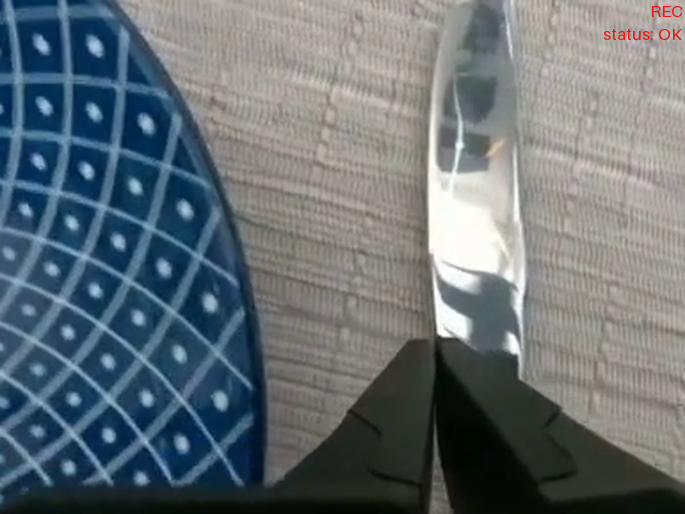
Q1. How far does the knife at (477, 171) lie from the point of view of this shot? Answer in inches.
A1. roughly 4.8 inches

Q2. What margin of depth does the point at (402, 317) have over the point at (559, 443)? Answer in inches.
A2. roughly 2.2 inches

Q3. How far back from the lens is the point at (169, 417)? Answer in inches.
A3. roughly 4.0 inches

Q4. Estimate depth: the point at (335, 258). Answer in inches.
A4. roughly 4.7 inches

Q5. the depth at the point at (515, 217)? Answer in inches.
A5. roughly 4.8 inches

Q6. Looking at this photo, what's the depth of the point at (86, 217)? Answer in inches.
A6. roughly 4.1 inches

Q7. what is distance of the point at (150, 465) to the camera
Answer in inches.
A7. roughly 4.0 inches

